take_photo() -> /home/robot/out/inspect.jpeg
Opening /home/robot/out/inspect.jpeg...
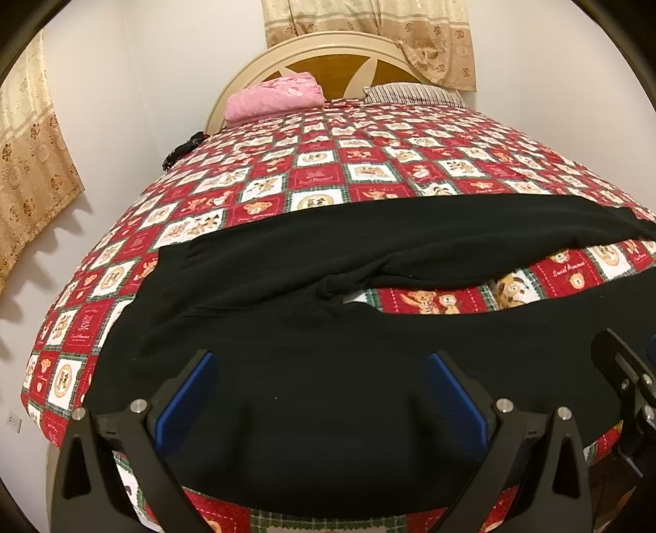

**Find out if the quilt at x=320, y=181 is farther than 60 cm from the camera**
No.

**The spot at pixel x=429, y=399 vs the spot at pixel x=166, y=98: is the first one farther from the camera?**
No.

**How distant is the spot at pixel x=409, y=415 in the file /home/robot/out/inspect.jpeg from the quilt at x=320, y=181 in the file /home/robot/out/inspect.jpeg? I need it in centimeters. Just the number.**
36.0

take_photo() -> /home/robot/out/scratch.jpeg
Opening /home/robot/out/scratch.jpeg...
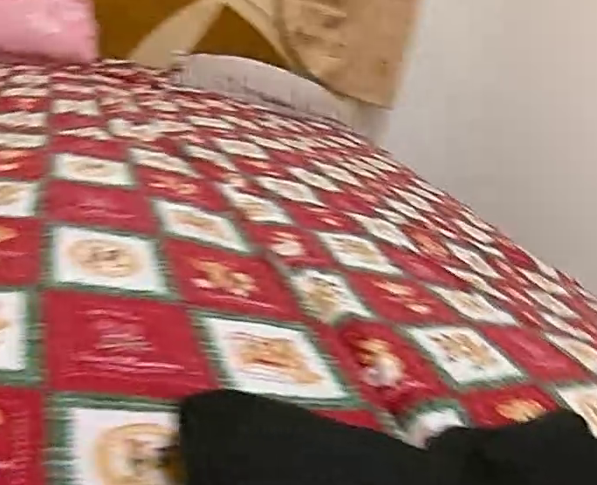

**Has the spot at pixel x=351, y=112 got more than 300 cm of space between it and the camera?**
No.

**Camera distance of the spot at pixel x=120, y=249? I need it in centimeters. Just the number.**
38.5

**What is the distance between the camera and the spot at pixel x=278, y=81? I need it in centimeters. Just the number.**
166.7

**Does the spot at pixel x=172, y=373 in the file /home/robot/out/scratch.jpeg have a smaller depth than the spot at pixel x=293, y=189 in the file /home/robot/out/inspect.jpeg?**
Yes.

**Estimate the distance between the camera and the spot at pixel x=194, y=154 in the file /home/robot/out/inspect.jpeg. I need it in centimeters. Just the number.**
88.4

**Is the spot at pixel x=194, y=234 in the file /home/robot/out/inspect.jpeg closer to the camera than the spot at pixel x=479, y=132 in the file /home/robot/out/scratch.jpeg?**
Yes.

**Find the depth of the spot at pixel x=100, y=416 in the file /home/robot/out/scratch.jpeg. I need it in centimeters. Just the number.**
22.3

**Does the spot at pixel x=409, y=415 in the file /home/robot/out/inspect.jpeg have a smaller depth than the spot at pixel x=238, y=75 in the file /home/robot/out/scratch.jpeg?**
Yes.

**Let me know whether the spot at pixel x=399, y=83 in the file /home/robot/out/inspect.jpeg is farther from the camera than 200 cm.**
No.

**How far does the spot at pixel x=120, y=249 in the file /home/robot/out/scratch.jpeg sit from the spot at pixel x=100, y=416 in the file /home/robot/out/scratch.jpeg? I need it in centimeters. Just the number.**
18.4

